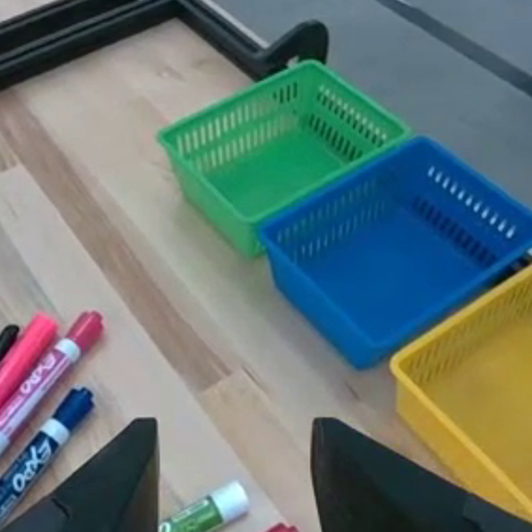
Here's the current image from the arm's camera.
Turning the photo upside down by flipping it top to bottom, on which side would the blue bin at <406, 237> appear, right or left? right
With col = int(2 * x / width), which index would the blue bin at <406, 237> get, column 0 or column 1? column 1
